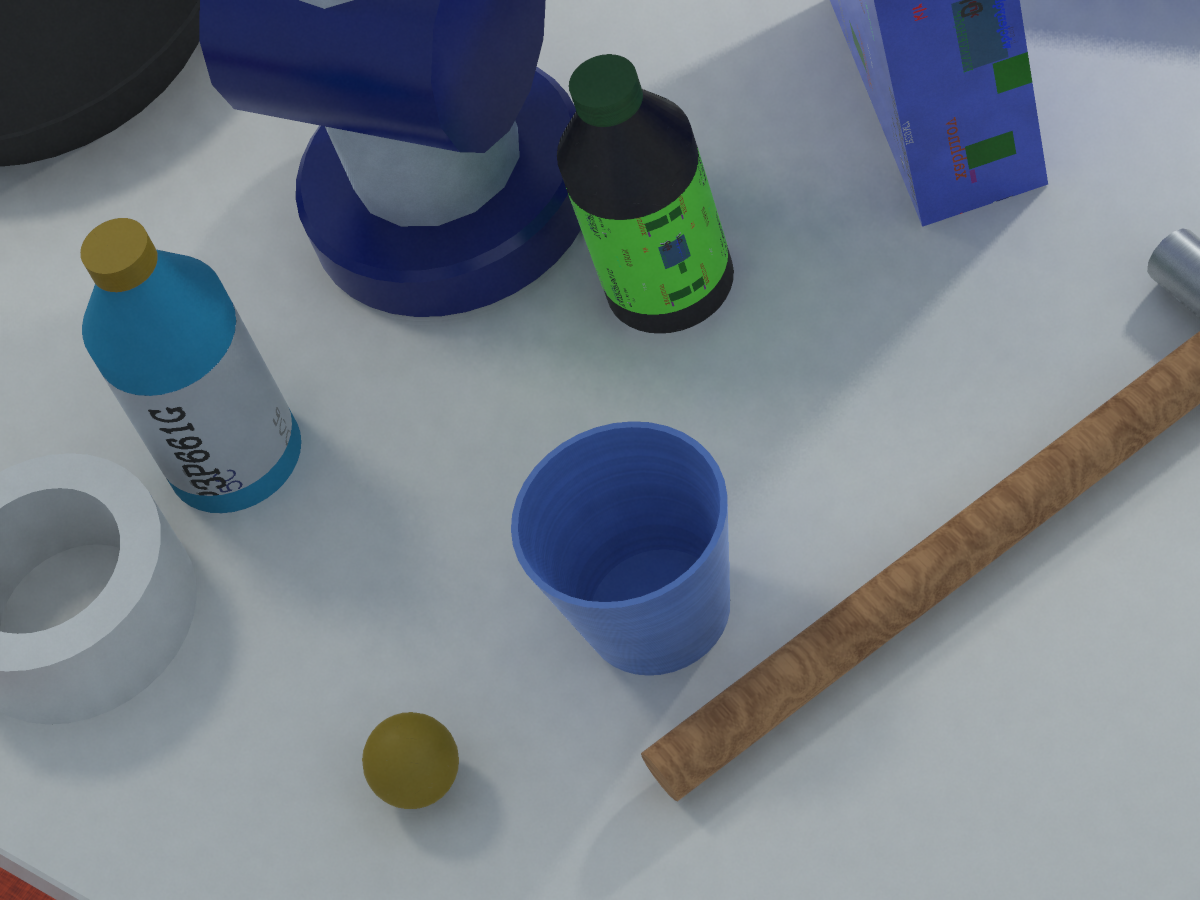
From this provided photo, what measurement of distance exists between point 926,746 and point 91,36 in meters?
0.63

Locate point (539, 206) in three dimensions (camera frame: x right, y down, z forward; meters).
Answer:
(-0.028, -0.114, 1.373)

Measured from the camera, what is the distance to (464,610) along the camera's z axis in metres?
1.30

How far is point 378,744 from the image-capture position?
1222 mm

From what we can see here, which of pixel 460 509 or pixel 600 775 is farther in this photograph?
pixel 460 509

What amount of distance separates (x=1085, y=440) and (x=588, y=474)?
0.693ft

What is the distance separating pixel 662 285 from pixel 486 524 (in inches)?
5.29

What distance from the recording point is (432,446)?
1.35m

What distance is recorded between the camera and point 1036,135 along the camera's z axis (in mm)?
1328

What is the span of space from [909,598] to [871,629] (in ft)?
0.07

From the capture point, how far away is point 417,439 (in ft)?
4.45

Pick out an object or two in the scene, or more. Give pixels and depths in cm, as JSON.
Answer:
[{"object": "ball", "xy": [410, 760], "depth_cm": 121.5}]

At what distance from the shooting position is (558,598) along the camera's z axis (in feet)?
3.92

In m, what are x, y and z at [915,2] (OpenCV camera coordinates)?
(0.133, -0.189, 1.242)

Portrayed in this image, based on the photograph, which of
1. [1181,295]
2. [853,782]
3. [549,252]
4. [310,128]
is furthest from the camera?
[310,128]

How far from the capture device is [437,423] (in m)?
1.36

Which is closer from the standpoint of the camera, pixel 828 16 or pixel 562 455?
pixel 562 455

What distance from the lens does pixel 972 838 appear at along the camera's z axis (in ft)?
3.87
